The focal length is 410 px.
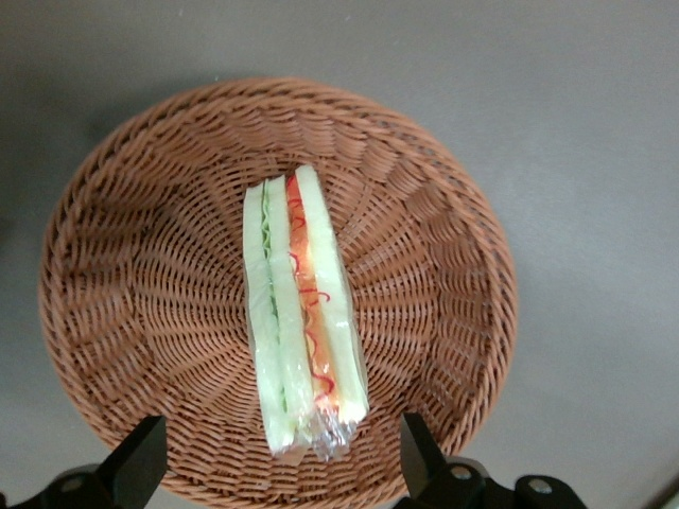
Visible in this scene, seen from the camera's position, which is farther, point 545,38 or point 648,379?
point 648,379

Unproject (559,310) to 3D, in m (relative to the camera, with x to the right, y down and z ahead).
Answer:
(0.162, 0.038, 0.306)

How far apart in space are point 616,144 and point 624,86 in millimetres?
36

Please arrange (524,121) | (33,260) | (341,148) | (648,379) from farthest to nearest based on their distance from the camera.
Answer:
(648,379), (33,260), (524,121), (341,148)

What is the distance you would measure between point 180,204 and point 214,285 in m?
0.059

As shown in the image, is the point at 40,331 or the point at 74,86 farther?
the point at 40,331

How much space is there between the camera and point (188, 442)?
0.984 ft

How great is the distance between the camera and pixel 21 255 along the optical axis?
296mm

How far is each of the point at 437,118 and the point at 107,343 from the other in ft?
0.885

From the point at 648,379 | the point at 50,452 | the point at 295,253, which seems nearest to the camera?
the point at 295,253

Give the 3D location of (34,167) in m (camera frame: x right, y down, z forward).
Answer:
(-0.210, -0.063, 0.279)

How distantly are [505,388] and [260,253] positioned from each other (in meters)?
0.228

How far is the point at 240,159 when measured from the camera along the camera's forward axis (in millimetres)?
265

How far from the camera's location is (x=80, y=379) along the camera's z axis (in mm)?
264

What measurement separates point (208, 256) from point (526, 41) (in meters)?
0.248

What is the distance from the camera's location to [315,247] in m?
0.214

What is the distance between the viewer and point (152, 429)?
12.9 centimetres

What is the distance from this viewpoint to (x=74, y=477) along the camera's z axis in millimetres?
100

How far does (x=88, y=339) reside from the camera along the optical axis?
27.0 centimetres

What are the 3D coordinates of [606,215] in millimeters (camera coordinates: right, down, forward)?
(185, -31, 286)

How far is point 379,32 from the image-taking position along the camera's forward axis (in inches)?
10.06

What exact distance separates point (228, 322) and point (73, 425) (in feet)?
0.567

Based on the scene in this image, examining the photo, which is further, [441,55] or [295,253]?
[441,55]
